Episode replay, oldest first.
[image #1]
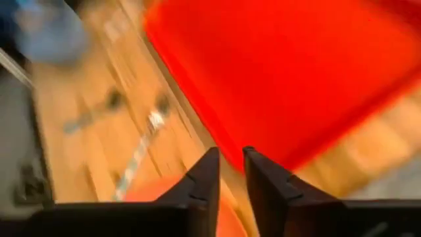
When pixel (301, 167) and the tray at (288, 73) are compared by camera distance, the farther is the tray at (288, 73).
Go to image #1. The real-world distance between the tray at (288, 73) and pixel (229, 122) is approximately 12.1 centimetres.
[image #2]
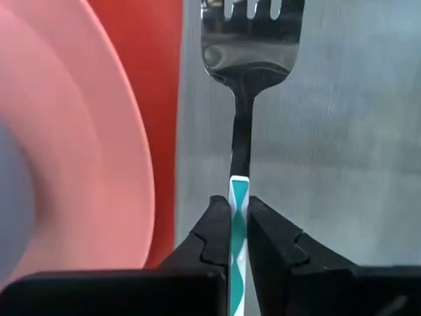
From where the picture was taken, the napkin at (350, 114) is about 10.4 centimetres away.
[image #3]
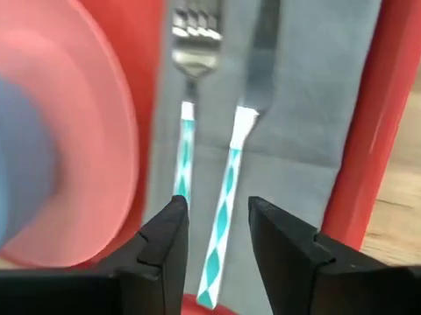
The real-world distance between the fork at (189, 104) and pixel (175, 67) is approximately 2.6 centimetres.
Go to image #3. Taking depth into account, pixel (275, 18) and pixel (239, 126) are 6.3 centimetres apart.
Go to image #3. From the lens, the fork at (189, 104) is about 18.4 centimetres away.
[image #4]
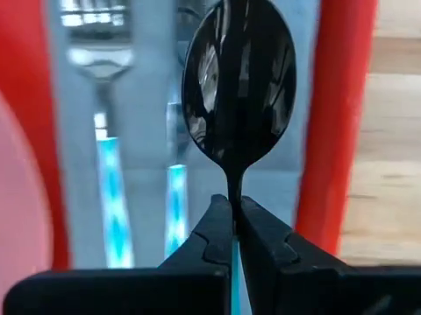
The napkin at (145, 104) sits 13.5 centimetres from the camera.
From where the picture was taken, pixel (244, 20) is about 8.3 centimetres away.
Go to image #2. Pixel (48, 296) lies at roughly 3.6 centimetres from the camera.
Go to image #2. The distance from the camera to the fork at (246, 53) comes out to 9.4 centimetres.
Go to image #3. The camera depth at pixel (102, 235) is 22.3 centimetres.
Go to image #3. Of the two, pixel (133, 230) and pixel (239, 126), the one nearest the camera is pixel (239, 126).
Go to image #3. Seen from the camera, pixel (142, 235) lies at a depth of 7.3 centimetres.
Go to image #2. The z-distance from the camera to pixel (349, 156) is 10.9 centimetres.
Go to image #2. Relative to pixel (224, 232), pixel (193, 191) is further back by 5.8 centimetres.
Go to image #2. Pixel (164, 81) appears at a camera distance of 12.9 centimetres.
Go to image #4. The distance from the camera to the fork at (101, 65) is 13.1 centimetres.
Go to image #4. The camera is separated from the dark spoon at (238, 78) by 8.7 centimetres.
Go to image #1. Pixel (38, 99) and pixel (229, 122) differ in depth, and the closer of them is pixel (229, 122).
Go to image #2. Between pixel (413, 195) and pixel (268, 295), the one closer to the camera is pixel (268, 295).
